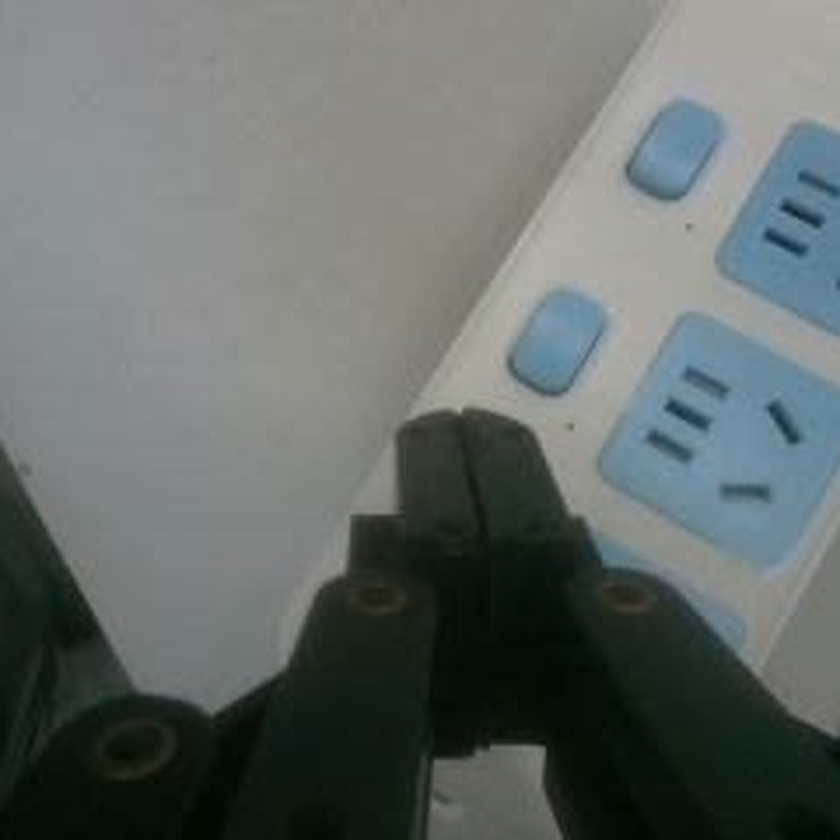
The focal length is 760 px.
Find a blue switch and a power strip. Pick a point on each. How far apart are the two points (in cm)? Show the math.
Blue switch: at (558, 341), depth ≈ 13.0 cm
Power strip: at (775, 264), depth ≈ 13.1 cm
Gap in the image plane ≈ 4.0 cm
Depth gap = 13.1 - 13.0 = 0.1 cm
Straight-line distance = √(gap in the image plane² + depth gap²) = √(4.0² + 0.1²) = 4.0 cm
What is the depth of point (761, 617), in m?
0.121
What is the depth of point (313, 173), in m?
0.173
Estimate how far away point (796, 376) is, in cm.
12.7
